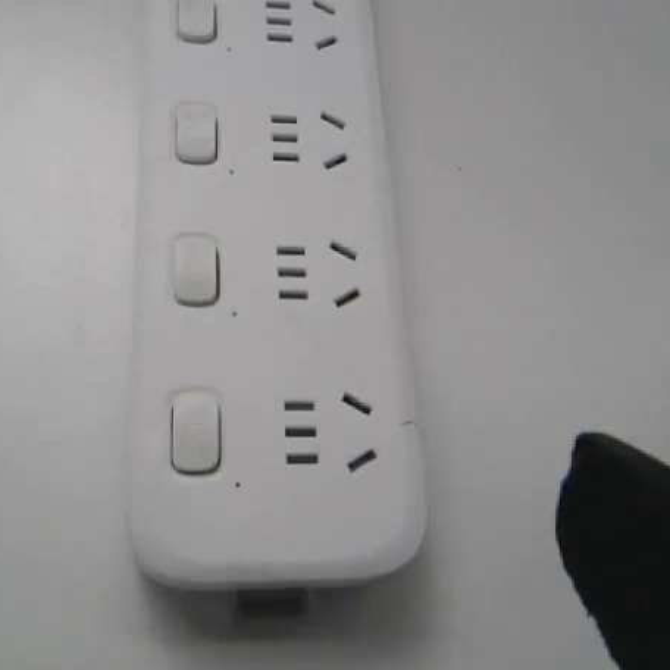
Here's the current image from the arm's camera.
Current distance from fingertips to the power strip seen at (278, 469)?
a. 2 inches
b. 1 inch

a

